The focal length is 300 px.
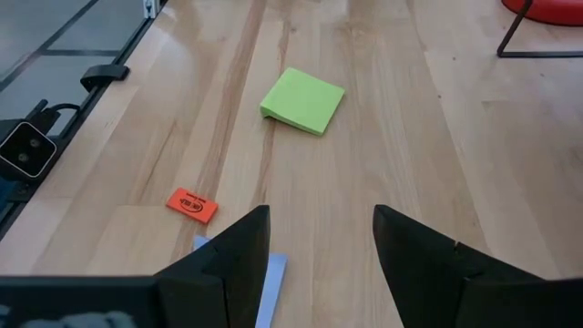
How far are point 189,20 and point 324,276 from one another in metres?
0.457

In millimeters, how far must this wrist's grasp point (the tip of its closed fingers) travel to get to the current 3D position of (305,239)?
147

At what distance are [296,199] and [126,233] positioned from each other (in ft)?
0.510

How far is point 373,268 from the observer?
0.232 metres

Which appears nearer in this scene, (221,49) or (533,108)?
(533,108)

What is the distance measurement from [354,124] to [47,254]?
0.314m

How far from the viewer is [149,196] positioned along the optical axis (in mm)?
283

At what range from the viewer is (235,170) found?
29.5 centimetres

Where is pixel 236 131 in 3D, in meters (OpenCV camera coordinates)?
(-0.062, -0.037, 0.327)

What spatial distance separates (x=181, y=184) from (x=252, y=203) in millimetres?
76

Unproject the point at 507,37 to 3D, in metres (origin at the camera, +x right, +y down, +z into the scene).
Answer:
(0.271, -0.160, 0.366)

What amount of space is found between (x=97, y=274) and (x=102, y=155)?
13.5 cm

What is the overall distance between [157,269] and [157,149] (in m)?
0.132

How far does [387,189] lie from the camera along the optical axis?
0.274 metres

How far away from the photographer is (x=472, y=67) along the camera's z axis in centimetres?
37.2

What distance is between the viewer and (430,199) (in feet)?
0.869

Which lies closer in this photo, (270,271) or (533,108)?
(270,271)

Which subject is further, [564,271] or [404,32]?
[404,32]

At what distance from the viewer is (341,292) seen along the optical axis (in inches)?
8.77

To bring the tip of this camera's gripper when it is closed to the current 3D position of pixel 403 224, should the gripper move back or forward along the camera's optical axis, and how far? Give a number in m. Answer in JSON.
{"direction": "back", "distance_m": 0.023}

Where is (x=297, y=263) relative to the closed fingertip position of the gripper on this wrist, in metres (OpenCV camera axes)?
(-0.006, 0.061, 0.128)

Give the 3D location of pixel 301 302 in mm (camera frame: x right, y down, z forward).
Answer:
(7, 103, 220)

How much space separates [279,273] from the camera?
8.97 inches

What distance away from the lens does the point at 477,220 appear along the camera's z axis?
25.1 cm

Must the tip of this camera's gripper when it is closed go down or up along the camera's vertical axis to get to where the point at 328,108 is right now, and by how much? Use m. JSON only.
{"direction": "up", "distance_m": 0.081}

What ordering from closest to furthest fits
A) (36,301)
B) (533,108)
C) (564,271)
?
(36,301)
(564,271)
(533,108)

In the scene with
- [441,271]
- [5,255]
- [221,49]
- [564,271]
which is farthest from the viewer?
[221,49]
